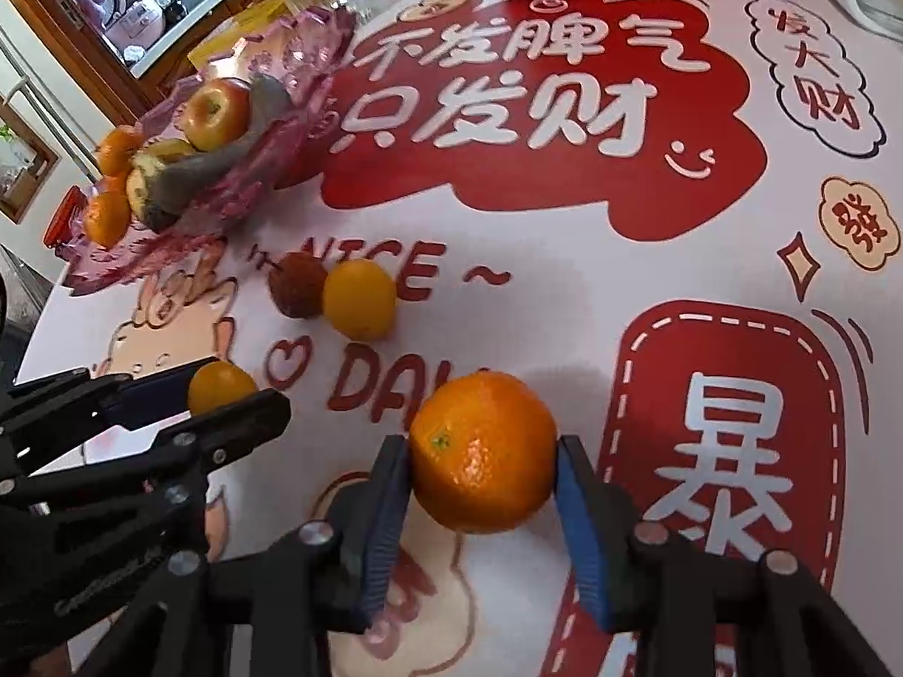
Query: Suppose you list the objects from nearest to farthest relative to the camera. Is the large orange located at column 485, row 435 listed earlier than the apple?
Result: yes
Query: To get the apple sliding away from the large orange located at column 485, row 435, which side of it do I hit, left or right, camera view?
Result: right
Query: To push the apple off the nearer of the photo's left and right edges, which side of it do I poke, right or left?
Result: right
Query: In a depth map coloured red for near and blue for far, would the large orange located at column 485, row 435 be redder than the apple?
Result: yes
